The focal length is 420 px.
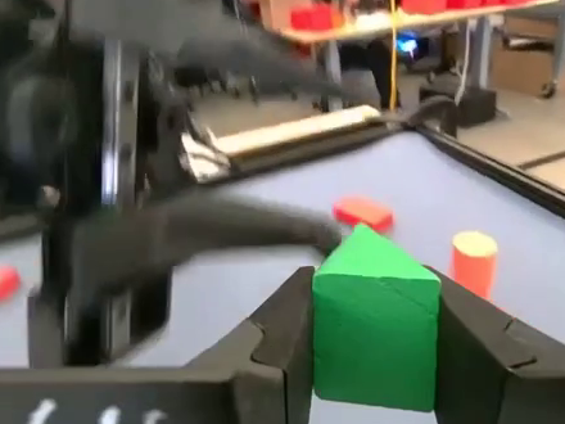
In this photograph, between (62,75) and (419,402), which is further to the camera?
(62,75)

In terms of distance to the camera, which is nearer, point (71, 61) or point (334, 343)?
point (334, 343)

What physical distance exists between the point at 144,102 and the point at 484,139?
8.513 ft

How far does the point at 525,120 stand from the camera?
8.351 feet

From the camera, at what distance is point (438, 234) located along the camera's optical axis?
15.74 inches

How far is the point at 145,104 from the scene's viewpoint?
147 millimetres

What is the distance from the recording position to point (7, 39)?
12.7 cm

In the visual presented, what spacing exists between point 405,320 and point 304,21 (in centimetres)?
237.2

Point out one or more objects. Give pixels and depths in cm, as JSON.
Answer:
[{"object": "green block", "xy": [375, 315], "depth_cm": 9.3}]

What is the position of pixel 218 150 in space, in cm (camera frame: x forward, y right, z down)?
(58.6, -8.6, -8.5)

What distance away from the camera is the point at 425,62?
3.721m

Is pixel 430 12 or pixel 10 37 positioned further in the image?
pixel 430 12

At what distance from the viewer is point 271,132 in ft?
2.048

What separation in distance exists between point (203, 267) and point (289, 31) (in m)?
2.204

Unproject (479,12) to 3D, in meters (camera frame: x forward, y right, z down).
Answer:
(2.317, 1.157, -1.174)

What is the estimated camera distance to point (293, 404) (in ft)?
0.219

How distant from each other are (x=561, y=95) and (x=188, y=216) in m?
3.531

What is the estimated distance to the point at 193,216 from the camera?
141 mm
